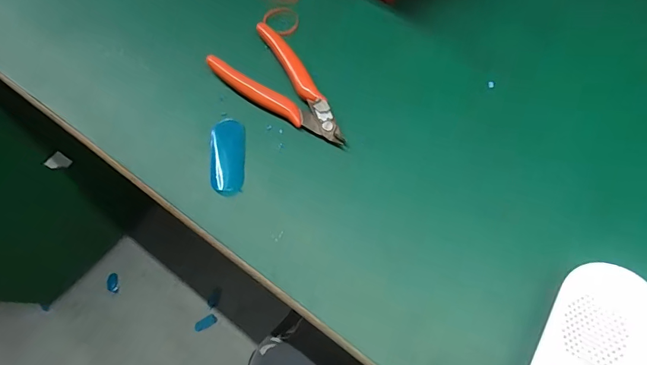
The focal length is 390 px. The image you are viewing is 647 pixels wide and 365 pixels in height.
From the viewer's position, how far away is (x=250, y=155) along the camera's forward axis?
0.925 ft

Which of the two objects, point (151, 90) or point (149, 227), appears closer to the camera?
point (151, 90)

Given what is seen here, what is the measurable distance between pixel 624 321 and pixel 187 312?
0.972m

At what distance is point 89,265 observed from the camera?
1.104 metres

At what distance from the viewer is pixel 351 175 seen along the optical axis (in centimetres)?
27.4

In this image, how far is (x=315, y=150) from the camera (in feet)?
0.910

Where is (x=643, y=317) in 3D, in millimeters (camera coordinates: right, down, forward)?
(172, 73, 211)

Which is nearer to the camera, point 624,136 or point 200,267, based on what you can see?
point 624,136

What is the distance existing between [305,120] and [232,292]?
33.48 inches

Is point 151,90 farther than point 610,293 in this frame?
Yes

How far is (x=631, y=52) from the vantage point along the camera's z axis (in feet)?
1.332

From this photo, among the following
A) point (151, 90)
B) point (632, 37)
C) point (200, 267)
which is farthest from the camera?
point (200, 267)

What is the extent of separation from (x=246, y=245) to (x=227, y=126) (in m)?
0.091

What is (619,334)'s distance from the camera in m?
0.215

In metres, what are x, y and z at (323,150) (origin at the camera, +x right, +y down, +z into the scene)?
(0.000, -0.022, 0.277)

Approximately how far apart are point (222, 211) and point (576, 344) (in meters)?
0.226

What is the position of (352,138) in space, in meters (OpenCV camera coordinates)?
(0.021, -0.031, 0.281)

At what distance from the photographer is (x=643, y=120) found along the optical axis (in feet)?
1.013

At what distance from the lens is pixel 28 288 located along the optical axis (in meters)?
0.981

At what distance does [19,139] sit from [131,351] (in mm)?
559

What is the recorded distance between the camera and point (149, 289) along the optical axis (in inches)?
39.90

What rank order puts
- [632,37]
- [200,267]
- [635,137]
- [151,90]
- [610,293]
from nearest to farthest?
[610,293], [635,137], [151,90], [632,37], [200,267]

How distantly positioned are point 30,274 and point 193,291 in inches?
15.25
